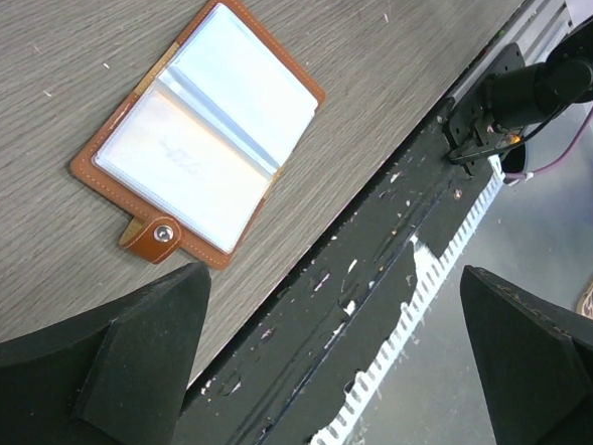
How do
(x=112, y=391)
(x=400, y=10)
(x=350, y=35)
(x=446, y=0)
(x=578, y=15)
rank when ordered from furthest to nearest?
1. (x=578, y=15)
2. (x=446, y=0)
3. (x=400, y=10)
4. (x=350, y=35)
5. (x=112, y=391)

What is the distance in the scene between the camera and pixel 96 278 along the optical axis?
0.247m

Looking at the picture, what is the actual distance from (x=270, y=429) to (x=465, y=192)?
0.301m

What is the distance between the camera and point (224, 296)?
289 mm

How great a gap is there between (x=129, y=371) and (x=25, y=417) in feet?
0.100

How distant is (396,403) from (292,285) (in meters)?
0.156

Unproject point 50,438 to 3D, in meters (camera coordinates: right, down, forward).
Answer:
(-0.038, 0.034, 0.072)

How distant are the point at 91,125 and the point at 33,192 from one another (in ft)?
0.151

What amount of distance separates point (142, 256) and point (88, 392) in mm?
170

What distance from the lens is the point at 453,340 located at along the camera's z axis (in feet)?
1.408

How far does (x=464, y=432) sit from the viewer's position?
17.11 inches

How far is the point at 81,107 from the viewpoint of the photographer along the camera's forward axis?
0.803 ft

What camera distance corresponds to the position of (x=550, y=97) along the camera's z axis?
397mm

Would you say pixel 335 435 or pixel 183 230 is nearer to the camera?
pixel 183 230

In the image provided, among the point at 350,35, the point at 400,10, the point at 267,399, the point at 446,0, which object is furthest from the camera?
the point at 446,0

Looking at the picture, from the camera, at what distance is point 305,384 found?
0.321m

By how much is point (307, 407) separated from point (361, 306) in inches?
3.47

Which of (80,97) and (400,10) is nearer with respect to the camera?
(80,97)

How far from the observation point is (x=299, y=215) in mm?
326

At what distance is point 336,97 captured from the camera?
0.351 m

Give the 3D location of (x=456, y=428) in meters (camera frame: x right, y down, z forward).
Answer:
(0.163, 0.209, 0.428)

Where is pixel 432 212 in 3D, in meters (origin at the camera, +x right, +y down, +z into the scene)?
(0.133, -0.009, 0.412)
